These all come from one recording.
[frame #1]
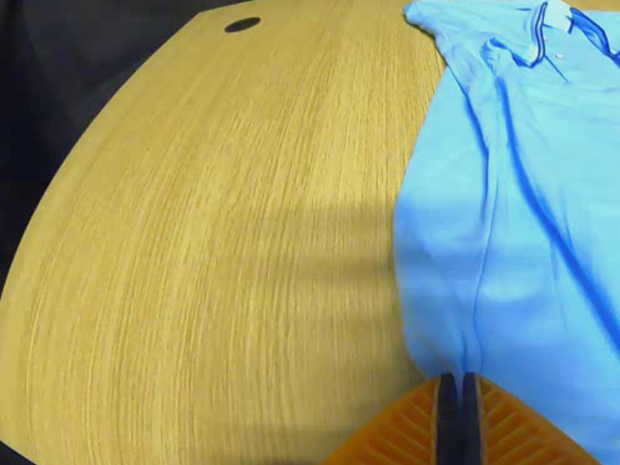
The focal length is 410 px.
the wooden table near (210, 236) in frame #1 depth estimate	28.4 centimetres.
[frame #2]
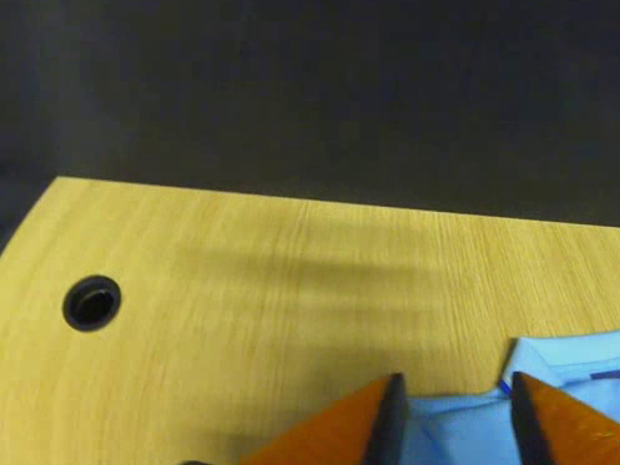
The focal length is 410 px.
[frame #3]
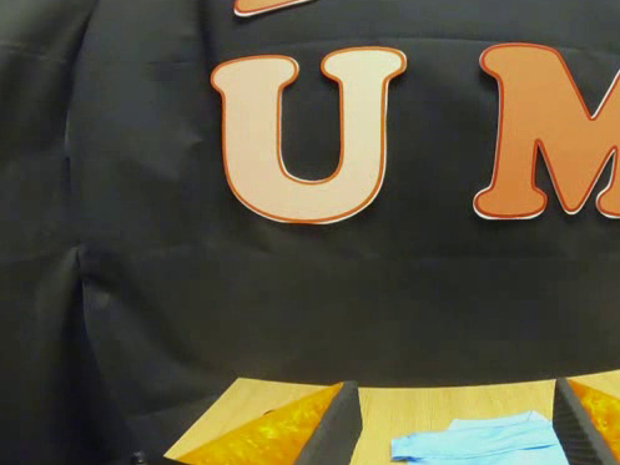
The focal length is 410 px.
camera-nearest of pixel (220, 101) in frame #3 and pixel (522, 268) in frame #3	Pixel (522, 268) in frame #3.
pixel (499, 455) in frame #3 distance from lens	46.2 centimetres.
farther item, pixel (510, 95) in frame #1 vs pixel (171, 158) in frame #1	Pixel (171, 158) in frame #1.
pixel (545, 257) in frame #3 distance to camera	57.9 centimetres.
